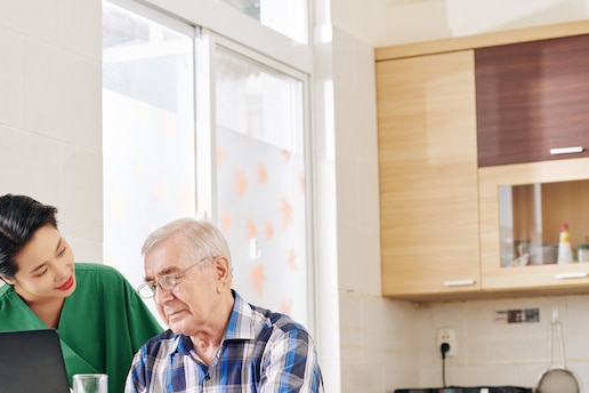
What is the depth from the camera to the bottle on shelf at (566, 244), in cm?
477.3
